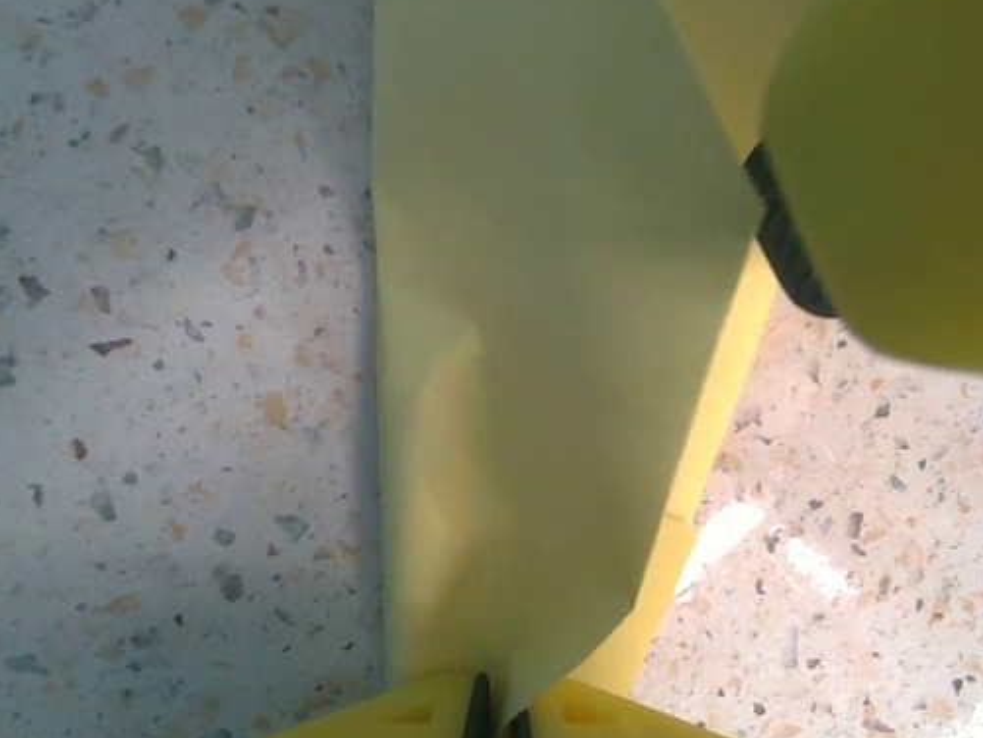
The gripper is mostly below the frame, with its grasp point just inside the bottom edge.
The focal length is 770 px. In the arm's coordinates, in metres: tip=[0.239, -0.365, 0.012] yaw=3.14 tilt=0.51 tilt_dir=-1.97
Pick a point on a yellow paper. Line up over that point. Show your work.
Yellow paper: at (568, 205)
Going straight down, the gripper lands at: (496, 709)
Offset right in the image ≈ 0.009 m
Offset up in the image ≈ 0.062 m
Image right, in the arm's axes = (cos(yaw), sin(yaw)) = (cos(3.14), sin(3.14)) = (-1.000, 0.002)
Image up, in the arm's axes = (-sin(yaw), cos(yaw)) = (-0.002, -1.000)
Move = offset right · image right + offset up · image up = 0.009 · (-1.000, 0.002) + 0.062 · (-0.002, -1.000) = (-0.009, -0.062) m
Target = tip + move = (0.239, -0.365) + (-0.009, -0.062) = (0.230, -0.427) m
Distance to move = √((-0.009)² + (-0.062)²) = 0.063 m
Already lined up (within 0.02 m)? 0.063 ≥ 0.02, so no
